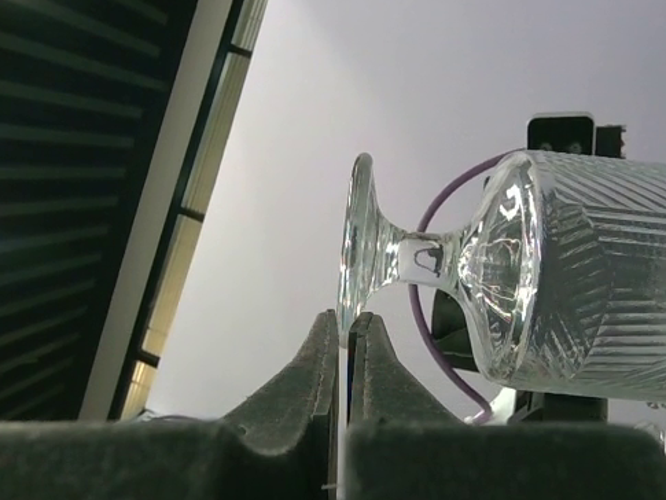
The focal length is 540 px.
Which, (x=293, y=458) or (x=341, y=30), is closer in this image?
(x=293, y=458)

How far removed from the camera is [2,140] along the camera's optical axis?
86.40 inches

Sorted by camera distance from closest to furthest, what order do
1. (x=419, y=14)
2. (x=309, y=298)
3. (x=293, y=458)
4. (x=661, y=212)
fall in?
(x=293, y=458) < (x=661, y=212) < (x=419, y=14) < (x=309, y=298)

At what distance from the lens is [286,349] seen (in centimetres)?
96.8

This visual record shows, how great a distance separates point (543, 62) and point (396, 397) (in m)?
0.824

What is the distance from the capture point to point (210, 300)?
0.991m

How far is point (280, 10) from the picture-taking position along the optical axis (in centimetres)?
86.9

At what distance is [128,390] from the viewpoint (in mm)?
3318

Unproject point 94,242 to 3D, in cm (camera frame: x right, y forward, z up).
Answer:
(-125.5, 294.1, 4.0)

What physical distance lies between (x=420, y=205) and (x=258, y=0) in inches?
96.33

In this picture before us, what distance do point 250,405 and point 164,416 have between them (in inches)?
41.77

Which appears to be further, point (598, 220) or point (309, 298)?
point (309, 298)

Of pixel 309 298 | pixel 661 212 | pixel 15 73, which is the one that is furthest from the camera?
pixel 15 73

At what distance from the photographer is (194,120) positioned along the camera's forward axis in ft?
9.683

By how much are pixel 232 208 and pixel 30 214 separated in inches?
75.93

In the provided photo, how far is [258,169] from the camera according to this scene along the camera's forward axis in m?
0.924

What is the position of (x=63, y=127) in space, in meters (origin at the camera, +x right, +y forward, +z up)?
(-1.175, 2.447, 0.539)

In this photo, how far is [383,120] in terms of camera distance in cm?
85.7

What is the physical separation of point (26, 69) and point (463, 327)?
2.333m

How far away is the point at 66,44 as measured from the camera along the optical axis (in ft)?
7.521

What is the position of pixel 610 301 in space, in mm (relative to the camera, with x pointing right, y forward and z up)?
(64, 118, -12)

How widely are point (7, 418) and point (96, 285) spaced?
0.775m

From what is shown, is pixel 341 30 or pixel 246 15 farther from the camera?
pixel 246 15
